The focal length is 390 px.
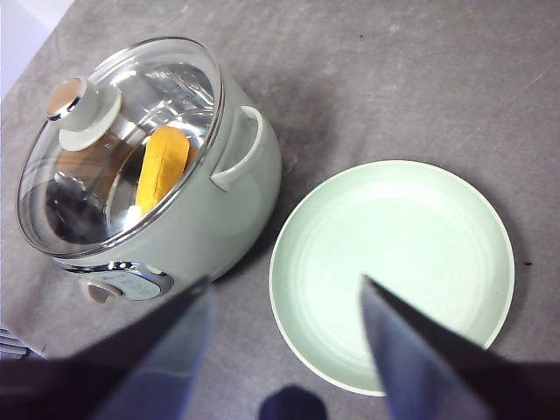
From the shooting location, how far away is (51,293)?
0.521 meters

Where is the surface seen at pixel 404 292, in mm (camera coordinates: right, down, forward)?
(99, 71, 332)

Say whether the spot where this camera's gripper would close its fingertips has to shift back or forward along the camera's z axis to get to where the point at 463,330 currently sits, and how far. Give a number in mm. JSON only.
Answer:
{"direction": "forward", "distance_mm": 167}

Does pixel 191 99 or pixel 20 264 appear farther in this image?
pixel 20 264

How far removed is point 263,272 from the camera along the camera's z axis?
404 mm

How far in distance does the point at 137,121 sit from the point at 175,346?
414mm

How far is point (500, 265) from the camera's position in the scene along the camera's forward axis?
298mm

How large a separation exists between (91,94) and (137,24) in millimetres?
517

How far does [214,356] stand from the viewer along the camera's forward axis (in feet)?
1.267

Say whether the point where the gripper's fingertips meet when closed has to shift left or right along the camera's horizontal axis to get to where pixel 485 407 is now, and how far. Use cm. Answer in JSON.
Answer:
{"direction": "right", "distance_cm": 3.3}

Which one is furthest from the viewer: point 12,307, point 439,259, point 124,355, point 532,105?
point 12,307

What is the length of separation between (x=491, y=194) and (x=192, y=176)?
0.252m

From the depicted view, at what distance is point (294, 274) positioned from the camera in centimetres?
37.8

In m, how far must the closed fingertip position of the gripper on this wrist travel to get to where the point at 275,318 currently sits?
0.256

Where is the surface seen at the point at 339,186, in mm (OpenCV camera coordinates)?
(51, -22, 385)

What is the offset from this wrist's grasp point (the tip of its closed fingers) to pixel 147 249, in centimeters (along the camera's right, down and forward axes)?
(-11.4, 0.8, 19.0)

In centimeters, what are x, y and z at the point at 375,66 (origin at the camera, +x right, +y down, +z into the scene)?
(10.3, -16.6, 46.1)

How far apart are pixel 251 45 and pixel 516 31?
343 millimetres

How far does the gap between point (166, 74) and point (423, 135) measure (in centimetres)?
28.0

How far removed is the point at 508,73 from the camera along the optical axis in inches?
15.09

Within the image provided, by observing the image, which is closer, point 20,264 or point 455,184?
point 455,184

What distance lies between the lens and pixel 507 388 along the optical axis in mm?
61

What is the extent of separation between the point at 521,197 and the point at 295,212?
0.643 feet

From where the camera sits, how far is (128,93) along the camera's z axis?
0.441 m

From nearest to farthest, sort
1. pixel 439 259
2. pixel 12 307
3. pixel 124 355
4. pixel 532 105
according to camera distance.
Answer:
pixel 124 355
pixel 439 259
pixel 532 105
pixel 12 307

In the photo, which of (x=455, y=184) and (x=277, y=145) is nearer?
(x=455, y=184)

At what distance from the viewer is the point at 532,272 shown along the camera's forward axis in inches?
11.90
